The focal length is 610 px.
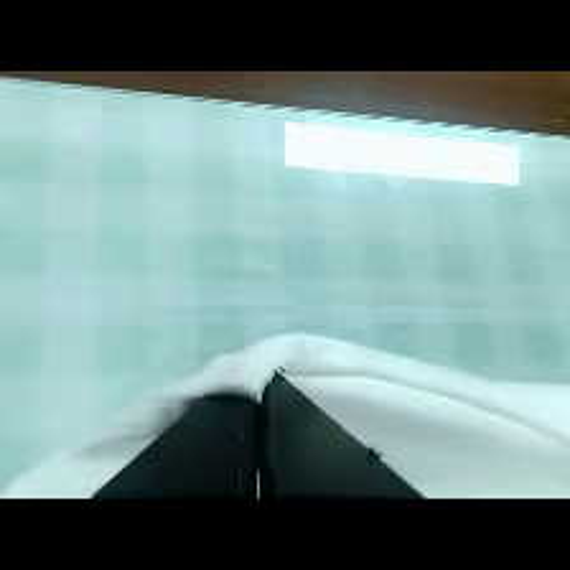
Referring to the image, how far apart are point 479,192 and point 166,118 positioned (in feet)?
1.040

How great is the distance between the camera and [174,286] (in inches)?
19.34

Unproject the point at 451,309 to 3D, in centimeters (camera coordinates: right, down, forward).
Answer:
(17.0, 1.3, 55.8)

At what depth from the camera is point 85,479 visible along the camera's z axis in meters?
0.419

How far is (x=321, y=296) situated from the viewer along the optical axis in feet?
1.724

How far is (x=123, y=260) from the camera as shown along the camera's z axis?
0.487 meters

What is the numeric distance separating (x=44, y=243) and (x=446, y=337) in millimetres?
349

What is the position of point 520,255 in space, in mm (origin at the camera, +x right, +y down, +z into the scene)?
(251, -39, 603)

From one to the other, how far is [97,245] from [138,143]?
0.104 metres

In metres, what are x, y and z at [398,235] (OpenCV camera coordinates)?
(0.124, -0.056, 0.571)

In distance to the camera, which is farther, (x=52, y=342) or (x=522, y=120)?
(x=522, y=120)

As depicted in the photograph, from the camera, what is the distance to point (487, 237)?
59.9 cm

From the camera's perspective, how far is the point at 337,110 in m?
0.605

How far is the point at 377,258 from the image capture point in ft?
1.823

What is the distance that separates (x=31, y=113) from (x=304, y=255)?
0.848 ft

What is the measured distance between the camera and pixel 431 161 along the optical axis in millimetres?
613

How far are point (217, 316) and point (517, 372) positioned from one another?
0.918 ft

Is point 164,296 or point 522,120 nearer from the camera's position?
point 164,296

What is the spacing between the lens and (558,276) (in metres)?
0.608

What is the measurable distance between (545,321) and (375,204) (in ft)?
0.650
